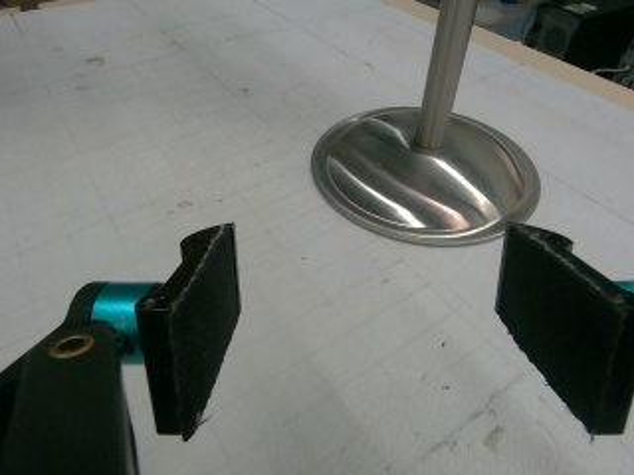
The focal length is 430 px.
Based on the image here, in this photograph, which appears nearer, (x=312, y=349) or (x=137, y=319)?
(x=137, y=319)

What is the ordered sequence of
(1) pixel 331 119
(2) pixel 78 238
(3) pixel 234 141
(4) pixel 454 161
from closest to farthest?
(2) pixel 78 238 < (4) pixel 454 161 < (3) pixel 234 141 < (1) pixel 331 119

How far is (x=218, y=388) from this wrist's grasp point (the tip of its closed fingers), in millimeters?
99

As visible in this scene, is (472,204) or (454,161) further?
(454,161)

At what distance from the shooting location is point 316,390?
175 millimetres

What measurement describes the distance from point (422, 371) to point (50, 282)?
0.605ft

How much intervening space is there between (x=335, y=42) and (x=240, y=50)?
9.6 cm

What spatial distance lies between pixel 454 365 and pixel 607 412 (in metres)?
0.12

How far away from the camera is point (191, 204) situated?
0.26 meters

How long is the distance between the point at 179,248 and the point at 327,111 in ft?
0.55

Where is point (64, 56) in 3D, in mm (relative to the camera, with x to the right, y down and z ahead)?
(-237, -171, 406)

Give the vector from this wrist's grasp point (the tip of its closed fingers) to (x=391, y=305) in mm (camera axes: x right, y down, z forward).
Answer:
(25, 26, 93)

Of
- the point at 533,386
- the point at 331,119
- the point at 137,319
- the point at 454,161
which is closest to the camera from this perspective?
the point at 137,319

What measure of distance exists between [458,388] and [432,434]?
0.02 meters

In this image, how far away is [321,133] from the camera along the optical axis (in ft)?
1.03

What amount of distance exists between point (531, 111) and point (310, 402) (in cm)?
29.2

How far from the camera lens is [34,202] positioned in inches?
10.18

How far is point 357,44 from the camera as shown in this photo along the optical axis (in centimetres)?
43.2

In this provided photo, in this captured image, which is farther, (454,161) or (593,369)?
(454,161)

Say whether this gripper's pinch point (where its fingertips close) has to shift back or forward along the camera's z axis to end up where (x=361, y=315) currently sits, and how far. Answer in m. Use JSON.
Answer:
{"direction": "forward", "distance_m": 0.089}

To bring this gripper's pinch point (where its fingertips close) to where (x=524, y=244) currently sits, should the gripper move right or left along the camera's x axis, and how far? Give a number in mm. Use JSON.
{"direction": "right", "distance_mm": 35}

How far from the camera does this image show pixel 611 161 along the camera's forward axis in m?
0.29

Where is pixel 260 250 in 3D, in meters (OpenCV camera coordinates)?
(-0.030, 0.007, 0.232)

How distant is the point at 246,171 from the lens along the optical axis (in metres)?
0.28

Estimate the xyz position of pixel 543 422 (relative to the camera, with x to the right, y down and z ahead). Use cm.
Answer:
(8.8, 7.2, 16.5)

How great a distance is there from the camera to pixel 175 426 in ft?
0.23

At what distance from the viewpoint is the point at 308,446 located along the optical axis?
0.525 ft
